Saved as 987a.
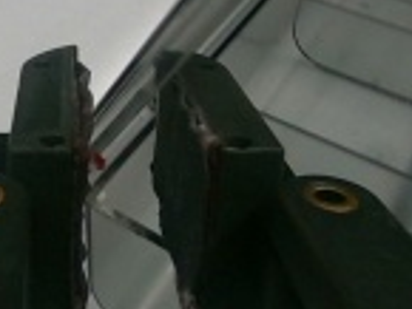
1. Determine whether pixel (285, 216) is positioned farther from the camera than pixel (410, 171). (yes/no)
No
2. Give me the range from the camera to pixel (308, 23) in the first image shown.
0.240 metres
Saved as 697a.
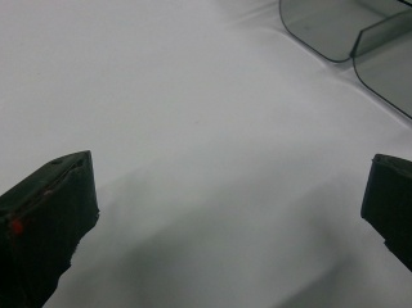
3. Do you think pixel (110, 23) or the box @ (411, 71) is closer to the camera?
The box @ (411, 71)
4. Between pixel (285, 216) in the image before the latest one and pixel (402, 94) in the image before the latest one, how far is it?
0.159 metres
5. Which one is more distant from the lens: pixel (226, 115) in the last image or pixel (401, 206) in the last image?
Pixel (226, 115) in the last image
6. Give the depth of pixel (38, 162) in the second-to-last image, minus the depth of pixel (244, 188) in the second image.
-0.051 metres
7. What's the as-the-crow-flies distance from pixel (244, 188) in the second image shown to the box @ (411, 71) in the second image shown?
0.117 metres
